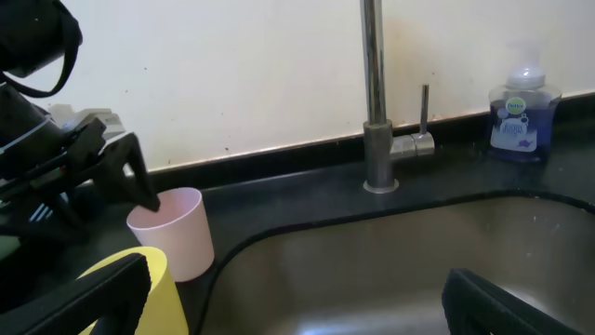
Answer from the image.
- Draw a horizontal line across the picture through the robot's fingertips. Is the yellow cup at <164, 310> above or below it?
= below
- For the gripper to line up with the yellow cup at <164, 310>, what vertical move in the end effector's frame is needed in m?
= 0.120 down
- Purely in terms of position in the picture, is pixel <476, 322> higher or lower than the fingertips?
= lower
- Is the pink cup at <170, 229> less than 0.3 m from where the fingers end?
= yes
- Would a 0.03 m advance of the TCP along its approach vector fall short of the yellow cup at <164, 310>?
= yes
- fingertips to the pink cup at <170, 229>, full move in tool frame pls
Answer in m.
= 0.123 to the left / 0.113 down / 0.153 forward
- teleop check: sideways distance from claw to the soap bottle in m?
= 0.292 to the right
